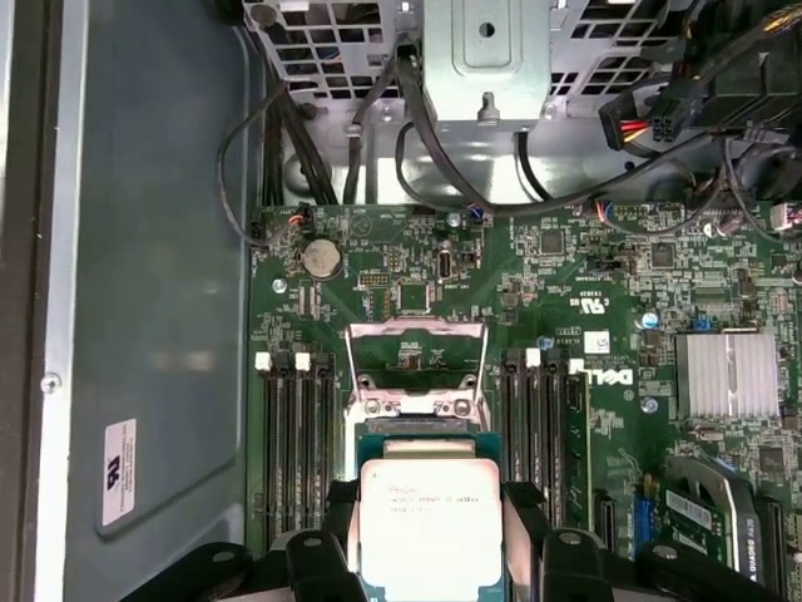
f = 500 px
I'd like to know the width of the finned heatsink near (726, 375). (in cm) Tell me briefly. Answer: Something like 4.6 cm.
I'd like the distance from the camera to the cpu cover near (419, 403). (in cm) Tell me briefly. Answer: 25.4 cm.
If you measured straight from the cpu cover near (419, 403) to the finned heatsink near (726, 375) with a ruler, what would you get in cm? Tell me briefly. Answer: Roughly 15.4 cm.
